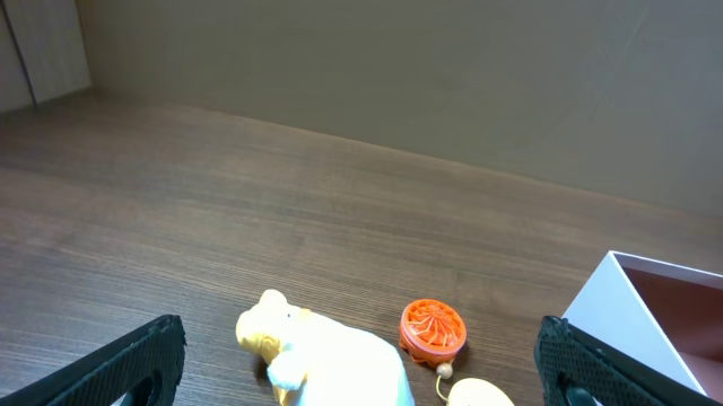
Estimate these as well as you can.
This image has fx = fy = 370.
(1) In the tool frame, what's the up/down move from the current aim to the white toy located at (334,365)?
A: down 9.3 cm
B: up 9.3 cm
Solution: A
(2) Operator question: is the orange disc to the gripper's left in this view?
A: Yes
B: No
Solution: B
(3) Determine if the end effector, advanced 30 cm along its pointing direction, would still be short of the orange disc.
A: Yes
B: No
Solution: B
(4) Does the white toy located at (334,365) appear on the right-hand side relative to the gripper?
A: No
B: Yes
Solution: A
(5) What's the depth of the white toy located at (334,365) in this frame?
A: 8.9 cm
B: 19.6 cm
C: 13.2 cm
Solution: B
